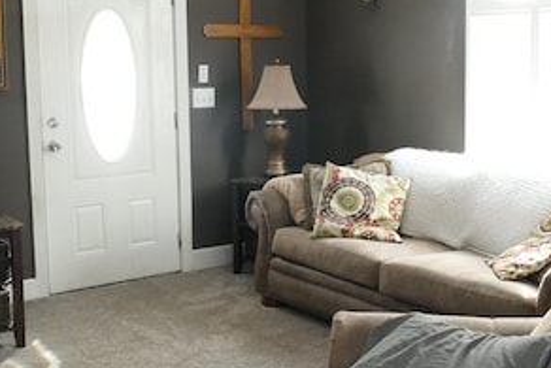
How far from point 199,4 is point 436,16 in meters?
1.53

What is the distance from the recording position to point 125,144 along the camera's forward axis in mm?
5361

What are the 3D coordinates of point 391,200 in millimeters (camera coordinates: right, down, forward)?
(627, 90, 4714)

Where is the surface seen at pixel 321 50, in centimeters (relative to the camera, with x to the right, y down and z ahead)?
(32, -93, 597)

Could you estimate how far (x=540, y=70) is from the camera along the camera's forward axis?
4.48 metres

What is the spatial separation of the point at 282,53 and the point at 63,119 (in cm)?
164

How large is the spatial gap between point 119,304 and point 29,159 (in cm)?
99

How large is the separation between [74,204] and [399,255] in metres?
2.07

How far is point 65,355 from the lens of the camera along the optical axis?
4.17m

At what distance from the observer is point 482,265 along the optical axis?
4.00 m

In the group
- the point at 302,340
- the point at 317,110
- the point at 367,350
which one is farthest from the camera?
the point at 317,110

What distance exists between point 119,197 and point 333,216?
1.47 m

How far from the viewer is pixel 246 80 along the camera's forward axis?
18.9ft

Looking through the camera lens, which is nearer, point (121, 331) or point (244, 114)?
point (121, 331)

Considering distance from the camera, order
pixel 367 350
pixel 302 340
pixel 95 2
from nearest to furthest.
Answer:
pixel 367 350, pixel 302 340, pixel 95 2

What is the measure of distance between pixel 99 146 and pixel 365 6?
191 cm

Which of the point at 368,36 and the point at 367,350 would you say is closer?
the point at 367,350

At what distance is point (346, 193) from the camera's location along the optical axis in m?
4.72

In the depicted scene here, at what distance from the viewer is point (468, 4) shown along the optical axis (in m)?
4.80

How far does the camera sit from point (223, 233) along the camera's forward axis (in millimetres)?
5858

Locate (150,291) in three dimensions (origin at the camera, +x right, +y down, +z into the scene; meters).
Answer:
(-0.75, 0.64, 5.23)

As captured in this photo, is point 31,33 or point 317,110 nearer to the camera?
point 31,33

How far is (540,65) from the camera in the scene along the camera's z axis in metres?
4.48
